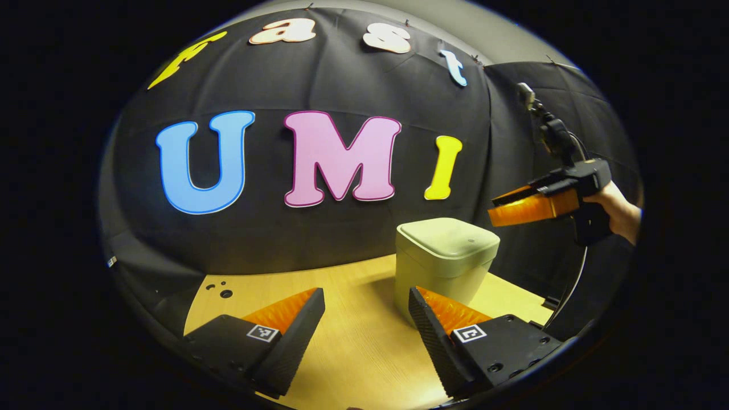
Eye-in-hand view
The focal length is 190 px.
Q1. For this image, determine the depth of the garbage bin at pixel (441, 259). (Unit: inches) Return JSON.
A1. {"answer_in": 11.4}

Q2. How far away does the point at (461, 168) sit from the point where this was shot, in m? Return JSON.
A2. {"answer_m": 0.713}

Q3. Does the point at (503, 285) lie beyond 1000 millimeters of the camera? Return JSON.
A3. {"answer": false}

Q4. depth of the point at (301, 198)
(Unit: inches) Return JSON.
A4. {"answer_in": 19.6}

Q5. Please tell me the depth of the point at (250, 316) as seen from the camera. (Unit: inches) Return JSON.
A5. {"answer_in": 3.2}

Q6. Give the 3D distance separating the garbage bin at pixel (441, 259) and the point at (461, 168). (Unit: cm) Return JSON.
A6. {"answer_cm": 60.0}

